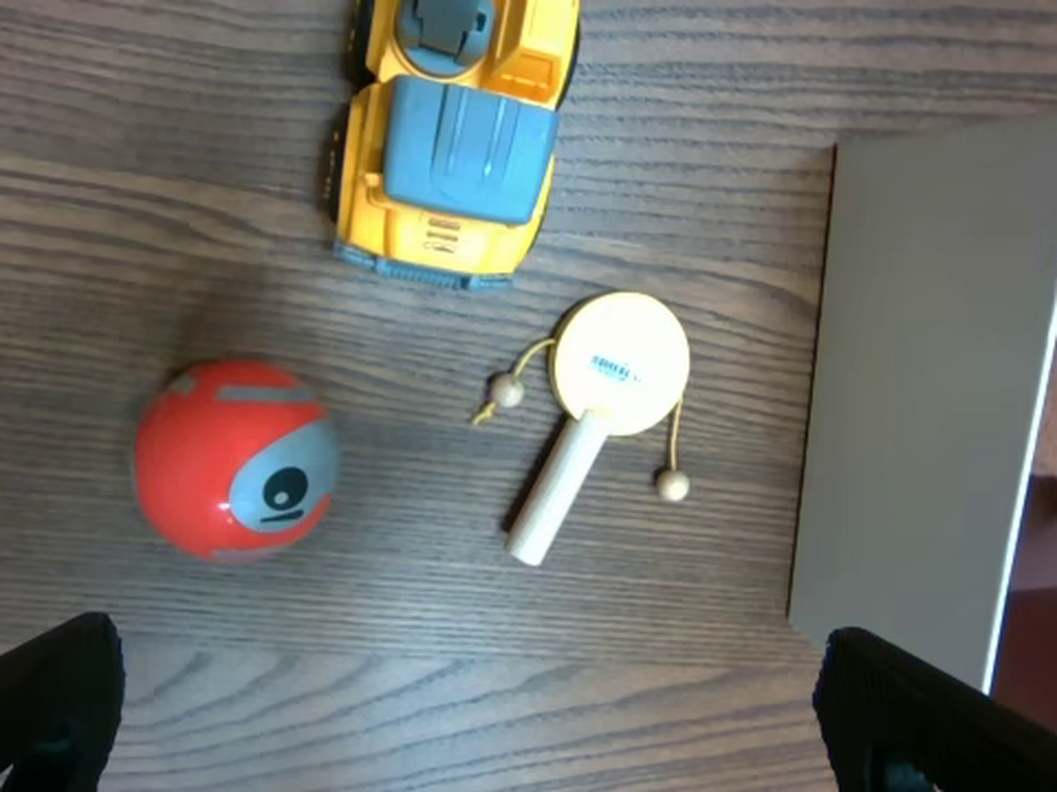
Operator: How far into the scene is the pale yellow disc toy, counting from the camera?
Robot: About 24.8 centimetres.
Operator: I'd like to know the width of the red ball.
Robot: About 5.3 centimetres.
Operator: Give the depth of the red ball relative to the camera.
Robot: About 18.5 centimetres.
